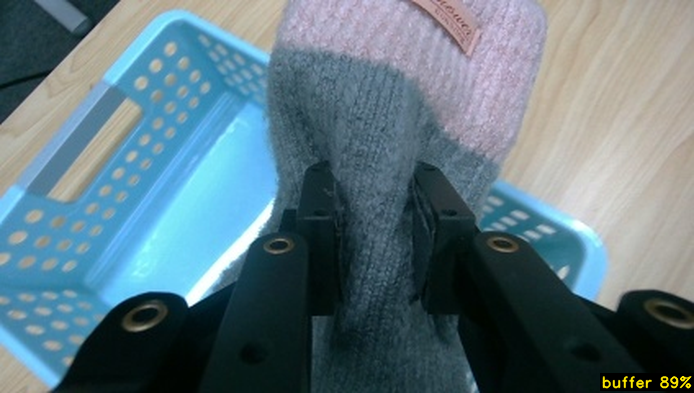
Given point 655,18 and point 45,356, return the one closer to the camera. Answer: Point 45,356
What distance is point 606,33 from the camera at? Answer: Approximately 29.0 cm
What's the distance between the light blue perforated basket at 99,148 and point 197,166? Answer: Approximately 8.9 cm
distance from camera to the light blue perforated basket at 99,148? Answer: Approximately 29.9 cm
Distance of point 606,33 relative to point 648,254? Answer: Approximately 18.0 cm
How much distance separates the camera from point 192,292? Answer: Approximately 26.5 cm
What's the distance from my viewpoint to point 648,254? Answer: Approximately 24.8 cm
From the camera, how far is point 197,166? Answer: Approximately 29.0 cm
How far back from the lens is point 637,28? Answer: Approximately 28.9 cm
